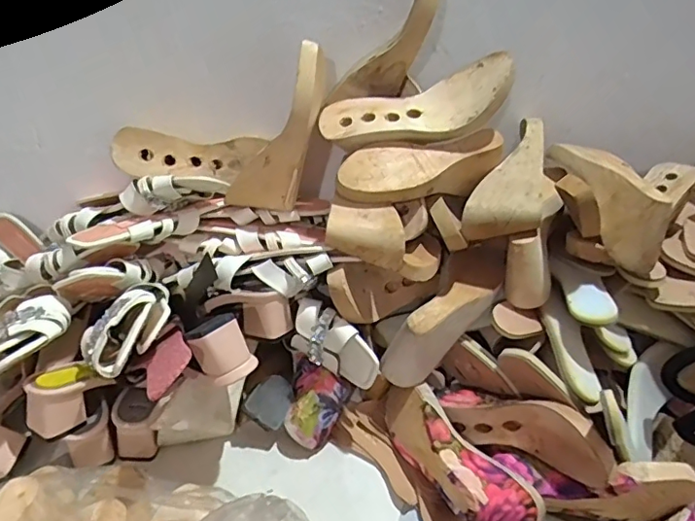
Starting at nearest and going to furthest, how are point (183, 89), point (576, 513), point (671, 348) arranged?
point (576, 513), point (671, 348), point (183, 89)

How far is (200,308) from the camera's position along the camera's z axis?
0.676 meters

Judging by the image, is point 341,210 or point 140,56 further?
point 140,56

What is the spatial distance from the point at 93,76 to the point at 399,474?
674mm

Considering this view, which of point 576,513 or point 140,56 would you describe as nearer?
point 576,513

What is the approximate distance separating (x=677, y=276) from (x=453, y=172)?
1.051 feet

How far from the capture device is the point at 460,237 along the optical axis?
647 mm

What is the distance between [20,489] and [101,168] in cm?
46.1

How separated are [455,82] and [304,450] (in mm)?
500

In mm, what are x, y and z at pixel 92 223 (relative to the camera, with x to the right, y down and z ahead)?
(-330, -48, 702)

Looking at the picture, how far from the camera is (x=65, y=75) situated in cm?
74.8

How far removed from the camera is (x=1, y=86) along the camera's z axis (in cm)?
73.5

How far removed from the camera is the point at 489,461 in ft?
2.080

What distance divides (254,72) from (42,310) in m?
0.406

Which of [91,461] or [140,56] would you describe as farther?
[140,56]

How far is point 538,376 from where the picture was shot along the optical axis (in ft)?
2.086

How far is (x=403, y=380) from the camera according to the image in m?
0.677

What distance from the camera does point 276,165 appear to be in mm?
670

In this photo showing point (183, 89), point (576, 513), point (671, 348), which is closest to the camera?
point (576, 513)

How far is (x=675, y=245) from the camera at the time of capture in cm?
70.3

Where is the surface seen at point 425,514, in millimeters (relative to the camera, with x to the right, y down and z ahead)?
(91, 298, 635)

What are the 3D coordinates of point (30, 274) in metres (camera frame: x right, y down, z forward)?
(-0.405, 0.018, 0.693)

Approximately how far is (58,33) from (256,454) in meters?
0.617
